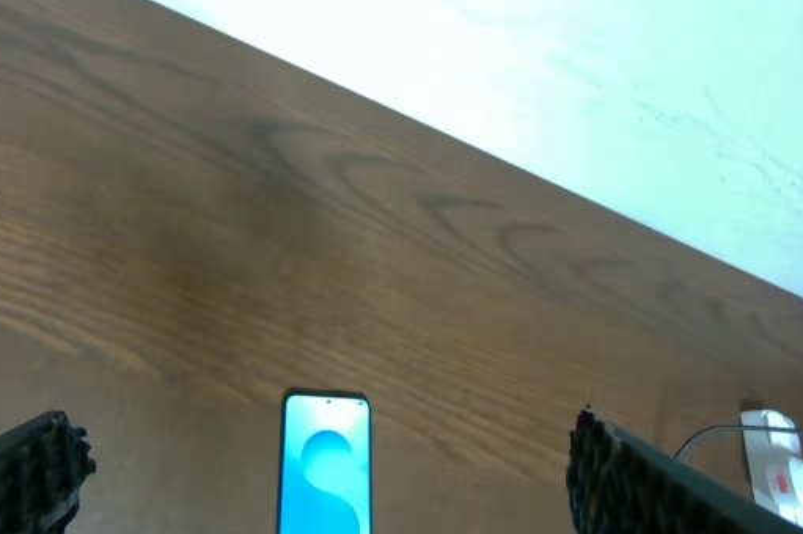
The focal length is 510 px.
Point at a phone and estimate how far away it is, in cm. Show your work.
Pixel: (322, 517)
Opposite edges: (280, 469), (371, 469)
Span in pixels = 371 − 280 = 91 px
Actual span ≈ 7.4 cm
Depth = focal length × actual span ÷ span in pixels = 510 × 7.4 ÷ 91 = 41.5 cm
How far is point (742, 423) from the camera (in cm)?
59.7
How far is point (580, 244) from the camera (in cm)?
60.7
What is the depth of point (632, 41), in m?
0.449
